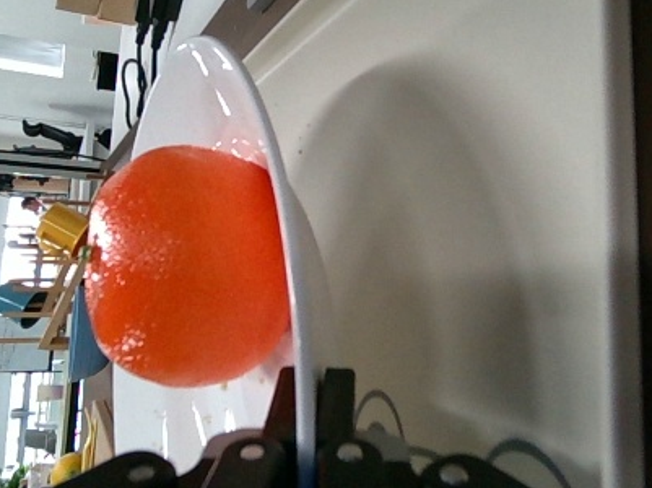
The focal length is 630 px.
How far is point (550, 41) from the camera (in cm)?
14.7
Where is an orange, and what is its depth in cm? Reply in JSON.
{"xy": [186, 272], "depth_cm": 15.9}
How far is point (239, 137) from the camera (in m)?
0.214
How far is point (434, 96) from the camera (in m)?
0.189
